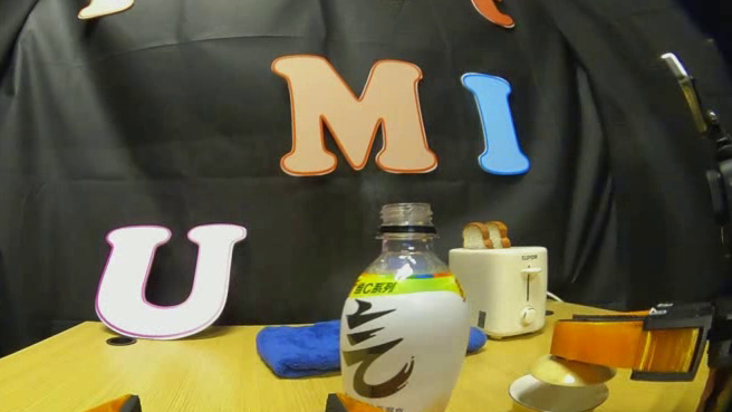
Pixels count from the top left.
### From this vantage point, how far off is the spot at (256, 331) in millimetres? Roughly is fine. Answer in JSON.
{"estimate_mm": 601}

### The spot at (363, 293) and the spot at (0, 197): which of them is farther from the lens? Answer in JSON.
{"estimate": "spot at (0, 197)"}

### What's the depth to the spot at (161, 222) in millimetres? Roughly is fine. Answer in JSON.
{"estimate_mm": 626}

